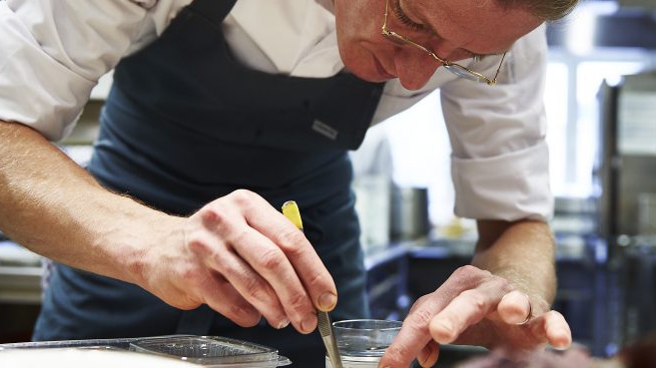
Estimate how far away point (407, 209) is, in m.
5.180
